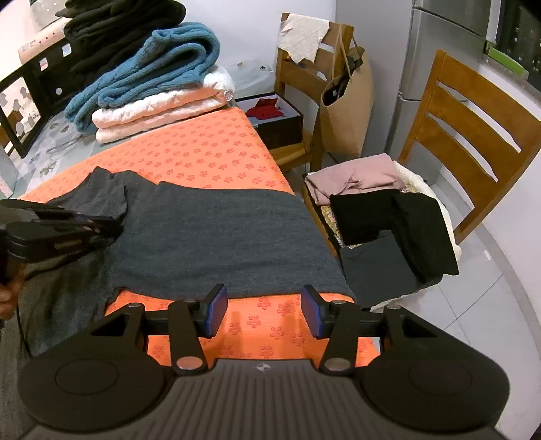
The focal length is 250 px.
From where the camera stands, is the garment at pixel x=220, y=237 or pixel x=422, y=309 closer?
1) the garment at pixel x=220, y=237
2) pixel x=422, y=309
1
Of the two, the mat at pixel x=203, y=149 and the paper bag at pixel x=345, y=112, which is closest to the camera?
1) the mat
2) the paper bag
1
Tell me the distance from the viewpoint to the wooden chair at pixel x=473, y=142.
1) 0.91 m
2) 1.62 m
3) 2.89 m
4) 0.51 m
4
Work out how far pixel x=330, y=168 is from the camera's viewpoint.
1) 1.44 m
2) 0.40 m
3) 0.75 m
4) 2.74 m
3
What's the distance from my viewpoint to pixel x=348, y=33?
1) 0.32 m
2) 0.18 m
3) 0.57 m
3
